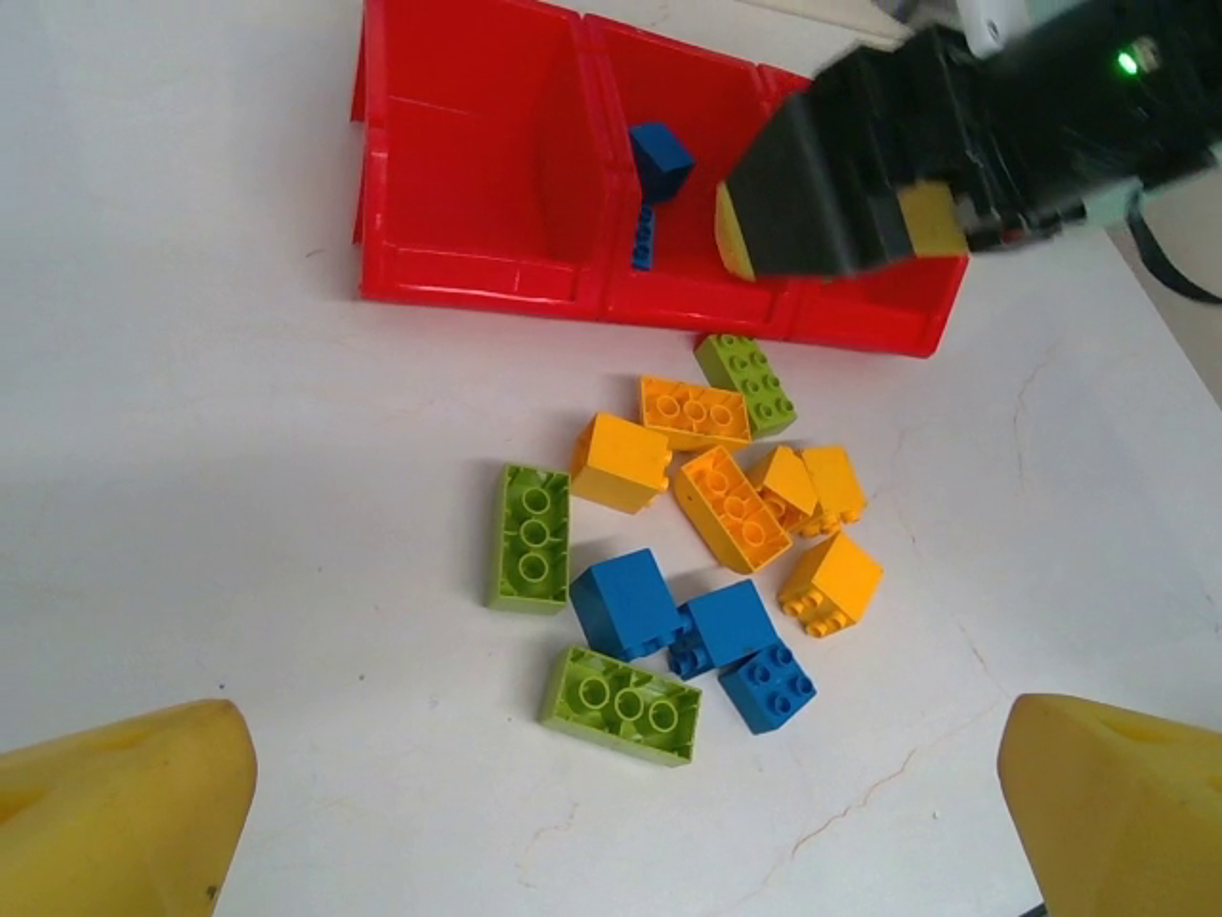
[request] Is the larger blue brick @ x=621, y=600 skinnier than 1 inch?
A) Yes
B) No
[reply] B
[request] Moving the larger blue brick @ x=621, y=600 toward the red tray @ x=499, y=106: up or down, as seen in the picture?
A) up
B) down
[reply] A
